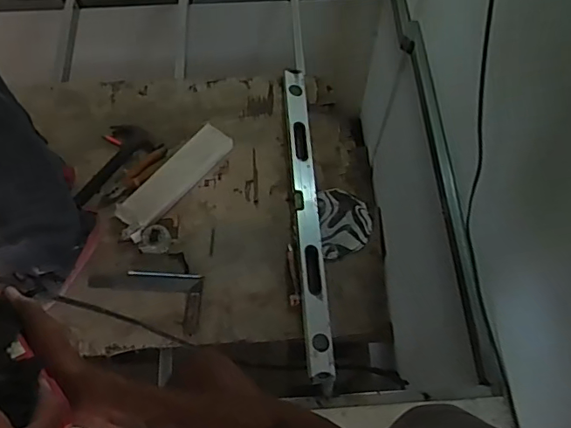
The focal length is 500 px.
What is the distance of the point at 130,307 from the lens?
3.594 feet

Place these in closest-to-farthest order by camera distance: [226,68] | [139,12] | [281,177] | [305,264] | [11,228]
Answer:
1. [11,228]
2. [305,264]
3. [281,177]
4. [226,68]
5. [139,12]

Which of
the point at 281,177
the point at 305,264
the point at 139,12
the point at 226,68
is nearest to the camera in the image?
the point at 305,264

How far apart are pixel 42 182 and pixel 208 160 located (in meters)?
0.425

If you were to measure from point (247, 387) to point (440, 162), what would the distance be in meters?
0.919

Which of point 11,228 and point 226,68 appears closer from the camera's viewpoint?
point 11,228

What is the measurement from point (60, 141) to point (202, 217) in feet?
1.398

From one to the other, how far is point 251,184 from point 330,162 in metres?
0.196

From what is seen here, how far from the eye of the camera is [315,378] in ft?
3.287

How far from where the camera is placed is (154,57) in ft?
5.537

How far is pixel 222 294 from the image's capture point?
42.03 inches

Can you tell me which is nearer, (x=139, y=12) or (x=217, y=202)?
(x=217, y=202)

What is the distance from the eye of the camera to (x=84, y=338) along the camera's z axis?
1050mm

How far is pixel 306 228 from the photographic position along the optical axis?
1127 millimetres

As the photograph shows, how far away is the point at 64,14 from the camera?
1.446 meters

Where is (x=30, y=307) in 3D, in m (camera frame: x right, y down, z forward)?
(-0.251, 0.092, 0.496)

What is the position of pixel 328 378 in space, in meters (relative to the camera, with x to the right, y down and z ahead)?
(0.086, 0.327, 1.001)

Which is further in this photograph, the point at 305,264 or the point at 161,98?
the point at 161,98

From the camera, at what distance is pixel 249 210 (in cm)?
116.7

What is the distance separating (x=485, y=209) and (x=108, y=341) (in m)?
0.831

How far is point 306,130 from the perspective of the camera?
125.0cm

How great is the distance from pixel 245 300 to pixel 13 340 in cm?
63.3

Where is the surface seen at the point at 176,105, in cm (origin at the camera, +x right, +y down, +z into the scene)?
(-27.7, -27.7, 128.3)
